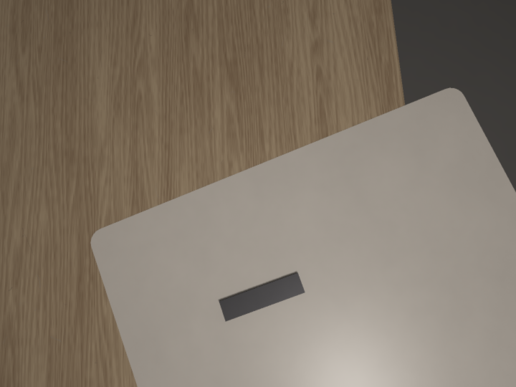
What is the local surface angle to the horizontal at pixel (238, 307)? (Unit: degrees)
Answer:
0
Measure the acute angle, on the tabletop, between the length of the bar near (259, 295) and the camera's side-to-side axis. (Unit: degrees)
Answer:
20
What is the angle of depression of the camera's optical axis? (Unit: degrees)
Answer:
81
